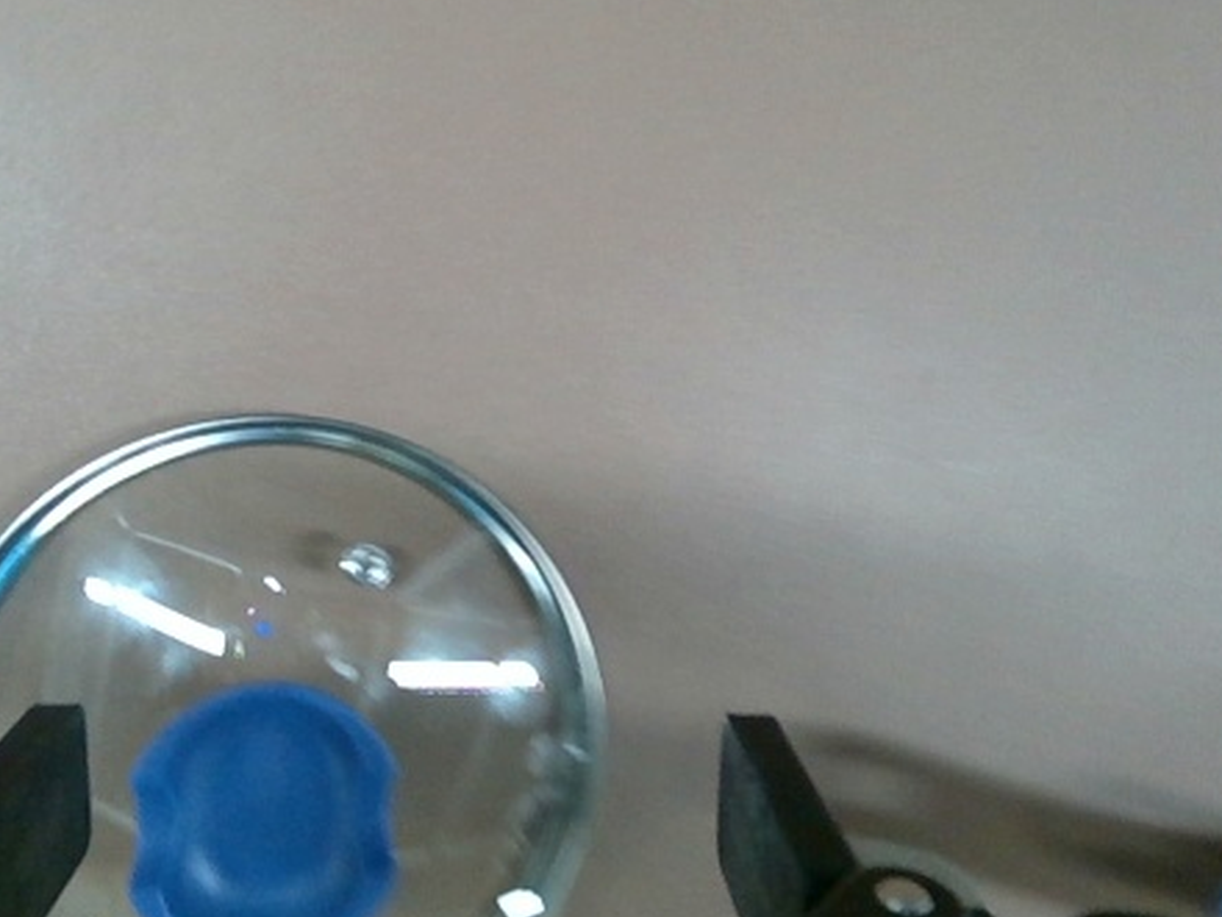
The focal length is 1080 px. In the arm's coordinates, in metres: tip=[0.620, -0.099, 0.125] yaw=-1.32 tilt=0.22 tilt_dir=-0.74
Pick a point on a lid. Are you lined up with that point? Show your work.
Lid: pixel (259, 718)
Going straight down, the gripper lands at: (348, 620)
Error right in the image ≈ -0.023 m
Error up in the image ≈ -0.009 m
Image right, in the arm's axes = (cos(yaw), sin(yaw)) = (cos(-1.32), sin(-1.32)) = (0.248, -0.969)
Image up, in the arm's axes = (-sin(yaw), cos(yaw)) = (0.969, 0.248)
Move = error right × image right + error up × image up = -0.023 × (0.248, -0.969) + (-0.009) × (0.969, 0.248) = (-0.014, 0.020) m
Target = tip + move = (0.620, -0.099) + (-0.014, 0.020) = (0.606, -0.079) m
Distance to move = √((-0.014)² + 0.020²) = 0.024 m
Lined up (within 0.02 m)? 0.024 ≥ 0.02, so no
